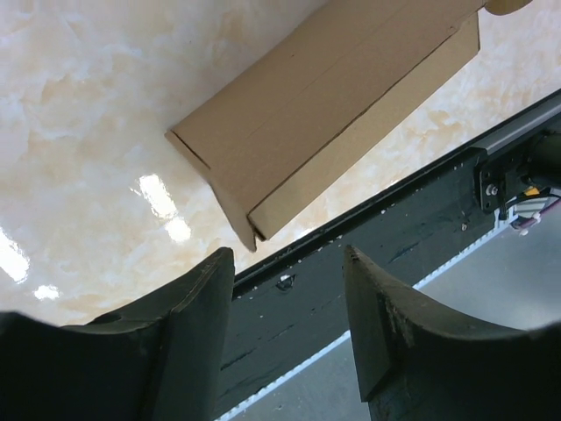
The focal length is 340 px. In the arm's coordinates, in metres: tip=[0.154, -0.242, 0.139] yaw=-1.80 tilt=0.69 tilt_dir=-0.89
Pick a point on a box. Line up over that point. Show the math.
Box: at (293, 98)
Where the gripper would land: (210, 185)
Error right in the image ~ 0.022 m
Error up in the image ~ 0.064 m
Image right, in the arm's axes = (cos(yaw), sin(yaw)) = (cos(-1.80), sin(-1.80)) = (-0.227, -0.974)
Image up, in the arm's axes = (-sin(yaw), cos(yaw)) = (0.974, -0.227)
Move = error right * image right + error up * image up = 0.022 * (-0.227, -0.974) + 0.064 * (0.974, -0.227) = (0.057, -0.036) m
Target = tip + move = (0.154, -0.242) + (0.057, -0.036) = (0.211, -0.278) m
Distance to move = sqrt(0.057**2 + (-0.036)**2) = 0.067 m
Lined up to begin with (within 0.02 m)? 0.067 >= 0.02, so no
